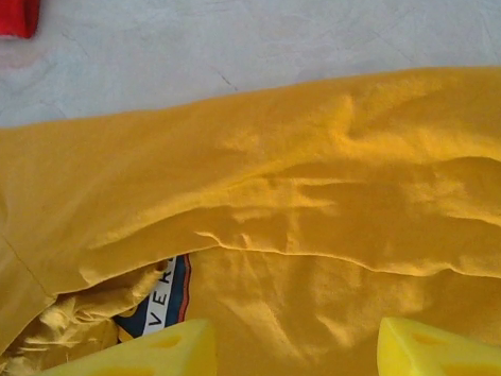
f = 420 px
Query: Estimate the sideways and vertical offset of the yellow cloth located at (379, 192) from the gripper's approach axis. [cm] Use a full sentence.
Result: To center the yellow cloth located at (379, 192) on the tool axis, the gripper moves 4.5 cm to the right and 2.9 cm down.
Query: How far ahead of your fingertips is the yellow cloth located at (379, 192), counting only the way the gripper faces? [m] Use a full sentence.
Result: Measured along the approach axis, the fingertips are short of the yellow cloth located at (379, 192) by 0.127 m.
